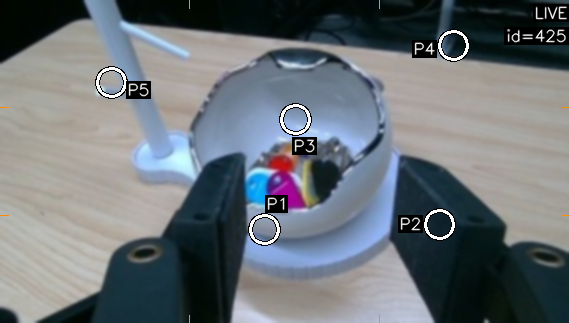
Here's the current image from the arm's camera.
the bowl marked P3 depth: 33.3 centimeters.
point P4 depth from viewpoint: 168.6 centimeters.
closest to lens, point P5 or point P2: Point P2.
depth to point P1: 25.1 centimeters.
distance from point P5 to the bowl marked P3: 31.2 centimeters.
